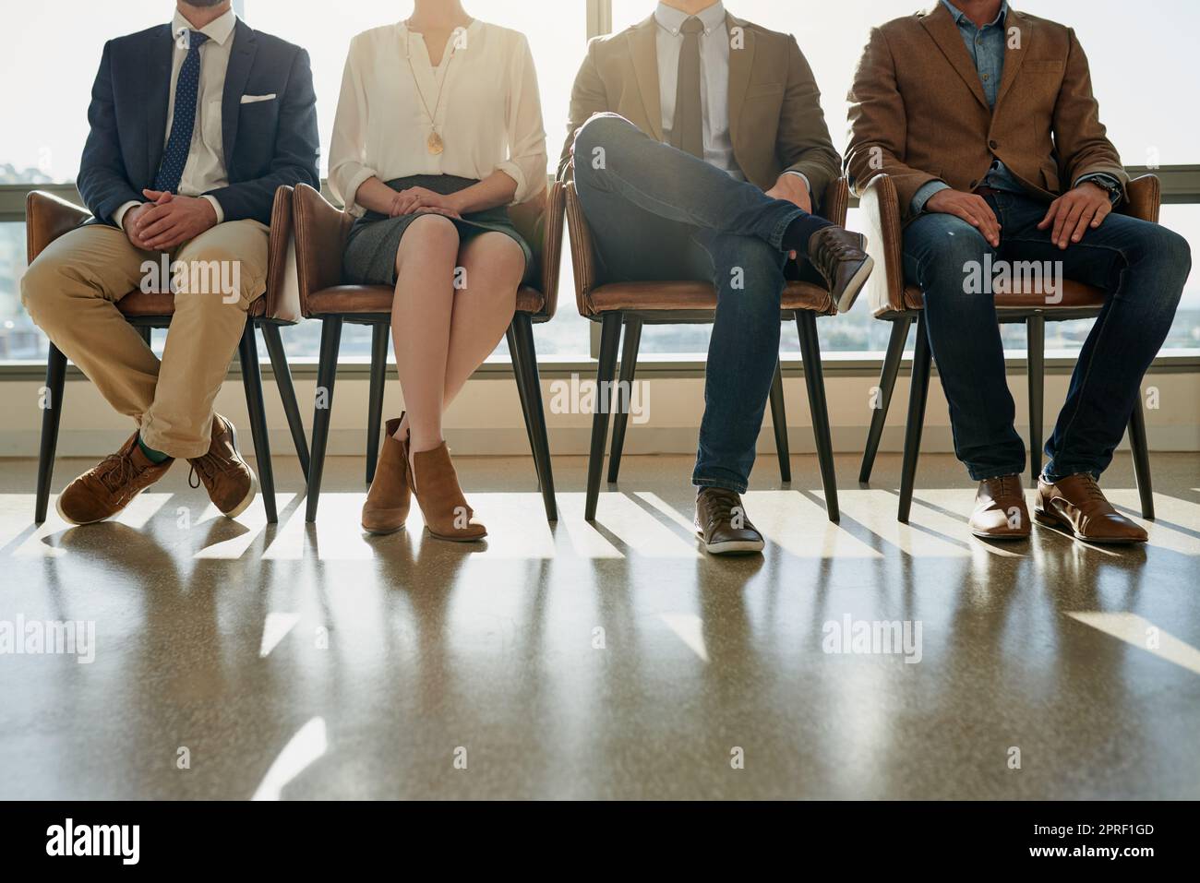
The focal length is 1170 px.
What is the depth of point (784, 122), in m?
2.437
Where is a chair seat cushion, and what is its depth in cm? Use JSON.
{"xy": [696, 296], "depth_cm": 223.9}
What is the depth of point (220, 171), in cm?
246.7
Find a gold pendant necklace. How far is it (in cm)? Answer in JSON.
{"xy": [432, 116], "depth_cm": 241.7}
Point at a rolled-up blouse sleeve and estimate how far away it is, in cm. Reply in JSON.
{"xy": [351, 136], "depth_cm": 242.9}
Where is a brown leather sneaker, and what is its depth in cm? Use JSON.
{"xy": [109, 484], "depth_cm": 231.2}
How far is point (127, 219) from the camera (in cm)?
232.8
